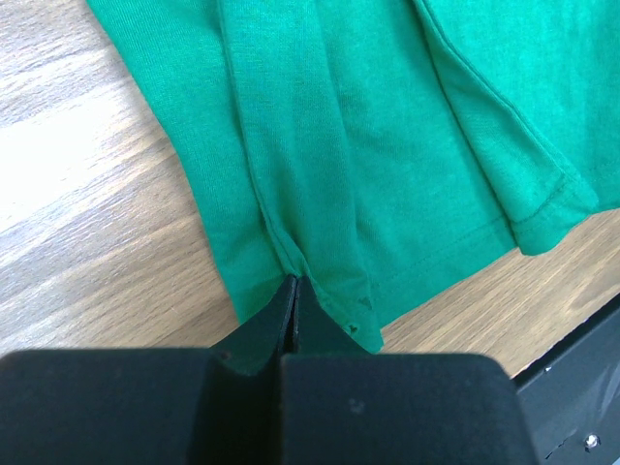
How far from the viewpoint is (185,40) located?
11.5cm

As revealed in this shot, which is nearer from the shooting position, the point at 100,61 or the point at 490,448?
the point at 490,448

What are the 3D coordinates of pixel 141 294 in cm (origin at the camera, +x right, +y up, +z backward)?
(-6.0, -2.0, -13.3)

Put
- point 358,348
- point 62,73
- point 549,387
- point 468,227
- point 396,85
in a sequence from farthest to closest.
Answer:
1. point 549,387
2. point 468,227
3. point 396,85
4. point 62,73
5. point 358,348

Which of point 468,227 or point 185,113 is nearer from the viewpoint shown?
point 185,113

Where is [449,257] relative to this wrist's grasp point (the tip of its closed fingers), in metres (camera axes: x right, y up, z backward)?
(0.070, 0.009, -0.028)

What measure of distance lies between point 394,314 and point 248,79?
0.376 ft

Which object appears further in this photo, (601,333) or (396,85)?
(601,333)

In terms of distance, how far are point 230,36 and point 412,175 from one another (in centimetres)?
8.8

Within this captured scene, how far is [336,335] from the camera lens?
0.287ft

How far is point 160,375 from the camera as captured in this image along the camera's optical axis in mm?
32

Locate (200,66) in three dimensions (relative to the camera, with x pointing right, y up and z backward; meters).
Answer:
(-0.035, 0.054, -0.119)

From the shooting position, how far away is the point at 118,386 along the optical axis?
3.2cm

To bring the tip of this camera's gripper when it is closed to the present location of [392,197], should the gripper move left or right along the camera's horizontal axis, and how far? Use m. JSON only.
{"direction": "right", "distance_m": 0.040}

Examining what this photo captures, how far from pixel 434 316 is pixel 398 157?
0.270 feet

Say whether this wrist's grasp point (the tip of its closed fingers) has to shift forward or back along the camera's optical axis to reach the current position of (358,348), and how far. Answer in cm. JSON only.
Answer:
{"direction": "back", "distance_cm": 6.6}

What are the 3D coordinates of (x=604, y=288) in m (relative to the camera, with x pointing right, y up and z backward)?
(0.182, -0.032, -0.234)

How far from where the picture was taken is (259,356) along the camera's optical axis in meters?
0.075

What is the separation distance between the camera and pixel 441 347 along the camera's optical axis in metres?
0.193

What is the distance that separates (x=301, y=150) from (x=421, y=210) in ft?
0.209

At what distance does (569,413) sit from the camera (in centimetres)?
24.8

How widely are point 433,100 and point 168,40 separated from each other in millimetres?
103

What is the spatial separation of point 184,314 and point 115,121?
0.070 meters

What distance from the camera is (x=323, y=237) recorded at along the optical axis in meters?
0.144

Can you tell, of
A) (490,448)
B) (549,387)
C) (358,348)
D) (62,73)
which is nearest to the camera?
(490,448)

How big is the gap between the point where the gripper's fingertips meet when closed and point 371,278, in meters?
0.034

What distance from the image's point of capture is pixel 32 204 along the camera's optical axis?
4.55 inches
